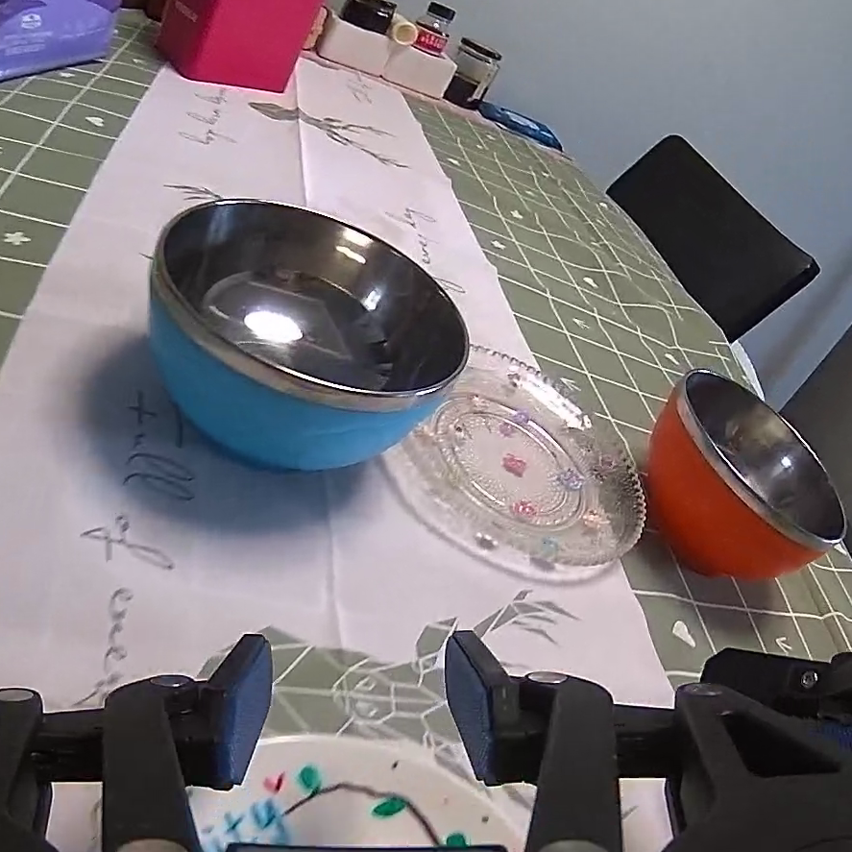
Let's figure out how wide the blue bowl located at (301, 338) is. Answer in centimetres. about 10.9 centimetres
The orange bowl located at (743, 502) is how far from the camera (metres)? about 0.304 metres
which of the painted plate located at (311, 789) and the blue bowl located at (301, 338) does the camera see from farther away the blue bowl
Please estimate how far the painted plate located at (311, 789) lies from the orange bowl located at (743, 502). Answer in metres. about 0.239 metres
